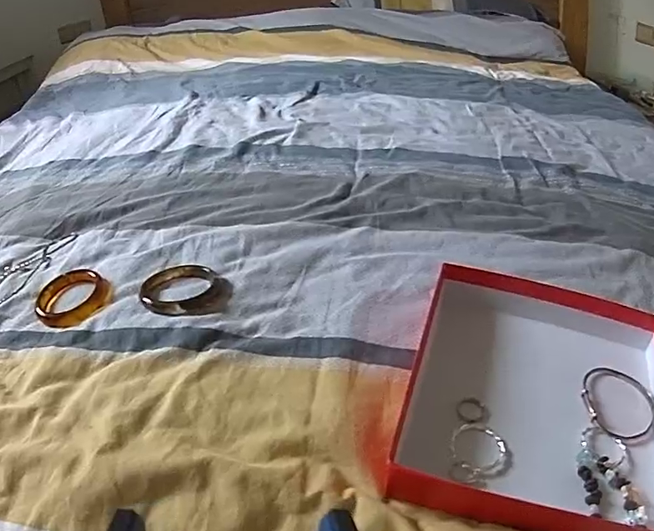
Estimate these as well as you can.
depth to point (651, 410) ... 341 mm.
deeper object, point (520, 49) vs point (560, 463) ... Point (520, 49).
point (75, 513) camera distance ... 264 mm.
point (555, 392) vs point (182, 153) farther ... Point (182, 153).
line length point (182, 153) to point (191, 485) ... 597 mm.
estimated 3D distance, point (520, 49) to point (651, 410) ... 1427 mm.
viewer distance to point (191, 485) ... 285 mm.
